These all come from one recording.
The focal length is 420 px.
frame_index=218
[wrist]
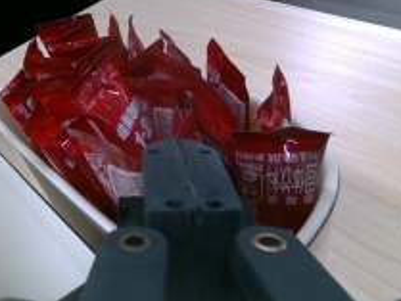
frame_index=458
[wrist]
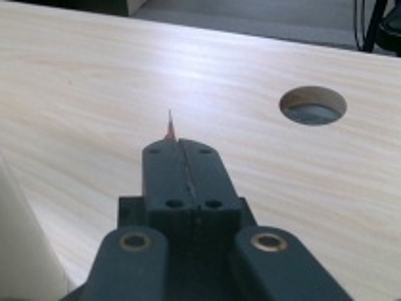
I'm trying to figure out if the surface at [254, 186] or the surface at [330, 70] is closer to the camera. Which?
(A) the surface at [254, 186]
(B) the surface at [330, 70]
(A) the surface at [254, 186]
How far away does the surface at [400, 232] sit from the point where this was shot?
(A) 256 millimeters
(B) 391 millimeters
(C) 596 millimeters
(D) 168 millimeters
(A) 256 millimeters
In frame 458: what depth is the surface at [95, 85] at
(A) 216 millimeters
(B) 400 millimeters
(B) 400 millimeters
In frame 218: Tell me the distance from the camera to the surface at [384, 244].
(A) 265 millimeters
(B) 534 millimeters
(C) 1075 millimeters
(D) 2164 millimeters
(A) 265 millimeters
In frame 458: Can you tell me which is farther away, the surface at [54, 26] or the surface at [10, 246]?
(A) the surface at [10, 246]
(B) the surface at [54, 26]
(B) the surface at [54, 26]
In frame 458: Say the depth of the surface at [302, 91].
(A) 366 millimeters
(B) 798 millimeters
(A) 366 millimeters
